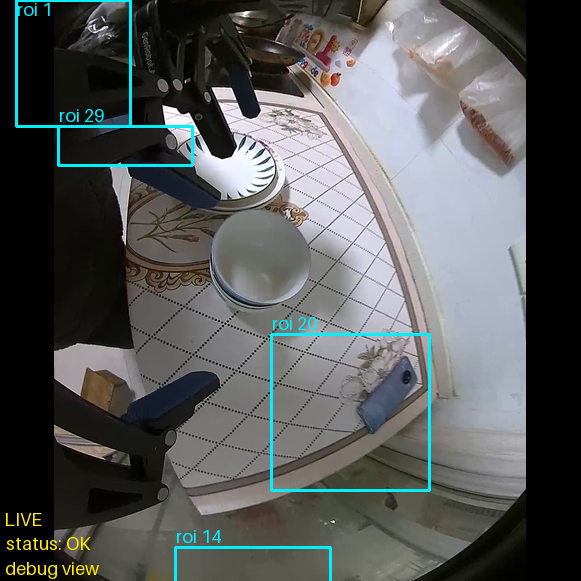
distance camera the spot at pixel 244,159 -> 377 mm
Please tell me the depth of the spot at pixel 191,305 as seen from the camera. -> 301 mm
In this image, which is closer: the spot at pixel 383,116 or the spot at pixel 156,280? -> The spot at pixel 156,280
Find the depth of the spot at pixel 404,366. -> 384 mm
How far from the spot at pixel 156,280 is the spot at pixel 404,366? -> 470 mm
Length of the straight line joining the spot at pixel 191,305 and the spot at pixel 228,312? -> 55 mm
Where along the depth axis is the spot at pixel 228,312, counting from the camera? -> 316 mm
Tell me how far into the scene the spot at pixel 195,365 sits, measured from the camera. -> 281 mm
